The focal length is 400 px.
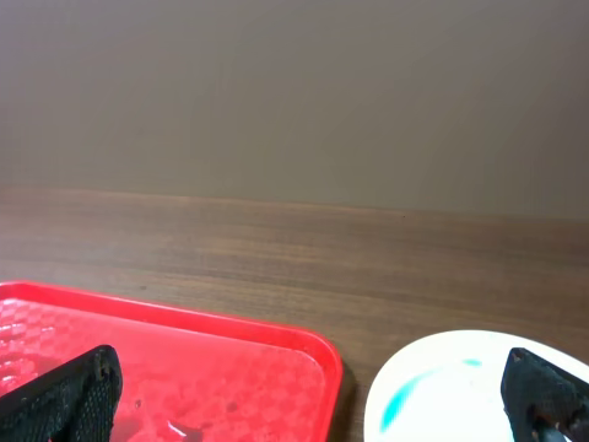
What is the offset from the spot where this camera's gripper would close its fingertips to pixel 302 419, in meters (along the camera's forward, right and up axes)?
(0.191, 0.002, -0.108)

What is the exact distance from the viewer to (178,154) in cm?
66.1

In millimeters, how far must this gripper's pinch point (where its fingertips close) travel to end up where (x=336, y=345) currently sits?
274

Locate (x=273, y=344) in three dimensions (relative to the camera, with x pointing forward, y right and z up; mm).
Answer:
(353, -19, -109)

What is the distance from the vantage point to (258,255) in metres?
0.51

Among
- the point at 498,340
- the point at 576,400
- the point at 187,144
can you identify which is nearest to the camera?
the point at 576,400

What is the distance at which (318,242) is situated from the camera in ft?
1.73

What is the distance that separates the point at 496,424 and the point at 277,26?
1.669ft

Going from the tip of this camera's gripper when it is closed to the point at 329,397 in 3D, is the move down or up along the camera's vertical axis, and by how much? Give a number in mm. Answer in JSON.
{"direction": "down", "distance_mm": 95}

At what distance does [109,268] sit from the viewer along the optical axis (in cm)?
49.5

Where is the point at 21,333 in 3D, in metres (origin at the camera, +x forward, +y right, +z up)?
(0.389, -0.260, -0.107)

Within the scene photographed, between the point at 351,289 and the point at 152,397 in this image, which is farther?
the point at 351,289

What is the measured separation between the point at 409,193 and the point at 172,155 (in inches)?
15.18

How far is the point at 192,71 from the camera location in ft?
1.95

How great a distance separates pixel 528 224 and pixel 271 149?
15.27 inches

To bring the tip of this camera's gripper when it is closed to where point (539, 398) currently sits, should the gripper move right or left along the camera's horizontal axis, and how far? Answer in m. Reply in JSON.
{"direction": "right", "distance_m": 0.046}

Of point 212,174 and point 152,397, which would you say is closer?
point 152,397

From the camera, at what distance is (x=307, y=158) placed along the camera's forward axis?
60.7 cm

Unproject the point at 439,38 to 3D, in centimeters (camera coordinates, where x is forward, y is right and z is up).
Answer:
(49.1, 18.4, 23.0)

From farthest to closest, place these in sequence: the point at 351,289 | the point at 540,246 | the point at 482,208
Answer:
the point at 482,208 > the point at 540,246 > the point at 351,289

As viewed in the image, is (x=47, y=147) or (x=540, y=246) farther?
(x=47, y=147)

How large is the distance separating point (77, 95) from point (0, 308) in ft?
1.25

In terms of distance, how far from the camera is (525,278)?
43.1 cm

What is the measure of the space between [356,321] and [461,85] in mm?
340

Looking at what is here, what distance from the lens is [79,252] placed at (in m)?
0.54

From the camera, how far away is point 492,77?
495 mm

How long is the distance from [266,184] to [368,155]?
0.557ft
